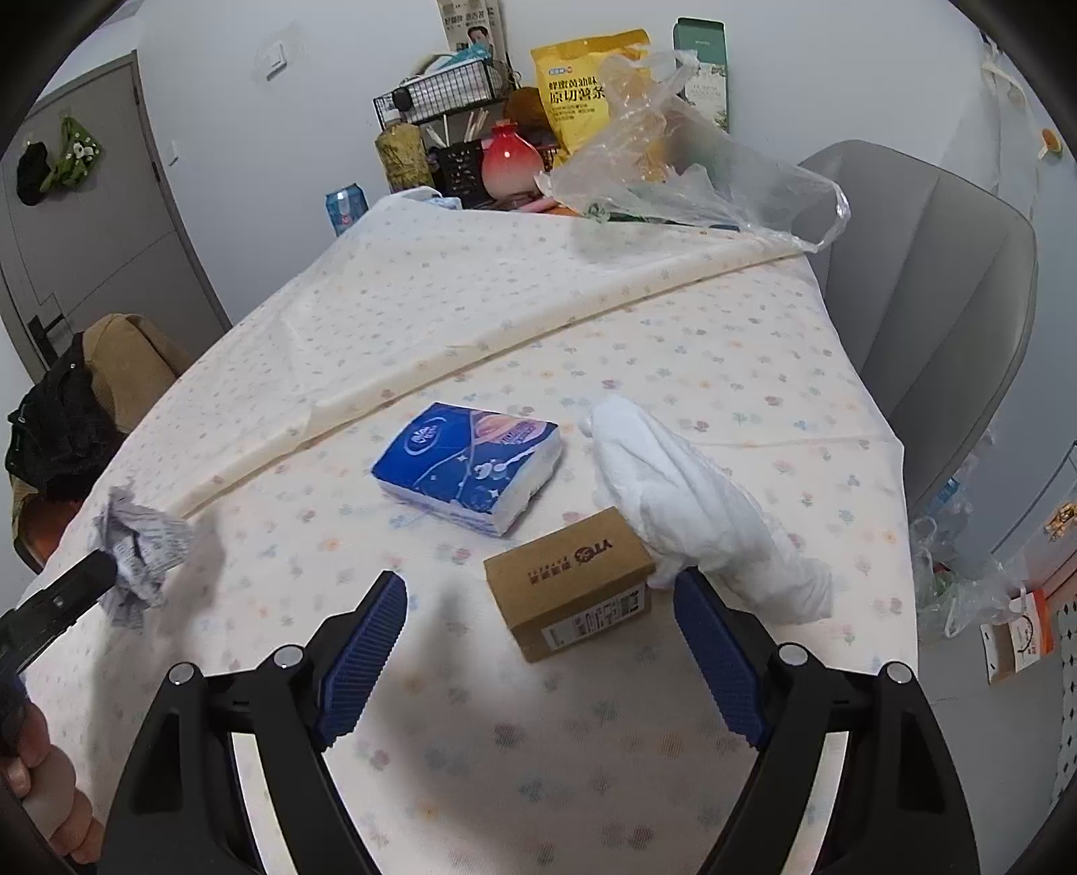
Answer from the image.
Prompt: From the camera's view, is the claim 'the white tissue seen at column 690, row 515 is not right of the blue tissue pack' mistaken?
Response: Yes

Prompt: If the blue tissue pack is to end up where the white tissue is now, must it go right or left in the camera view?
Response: Right

